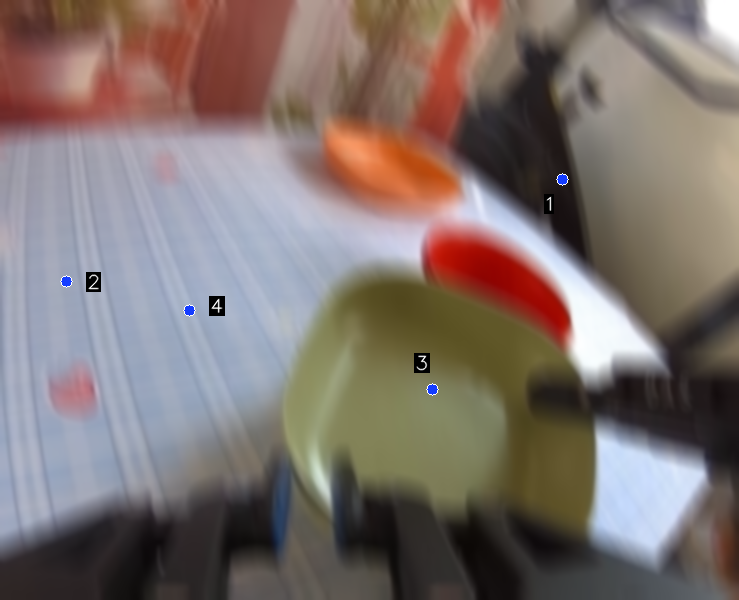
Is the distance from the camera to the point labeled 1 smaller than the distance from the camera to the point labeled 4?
no

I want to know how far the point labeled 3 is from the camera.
The depth is 208 mm.

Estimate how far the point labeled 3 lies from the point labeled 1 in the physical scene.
Just about 774 mm.

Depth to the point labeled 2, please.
244 mm.

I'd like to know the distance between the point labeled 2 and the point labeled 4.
Somewhere around 82 mm.

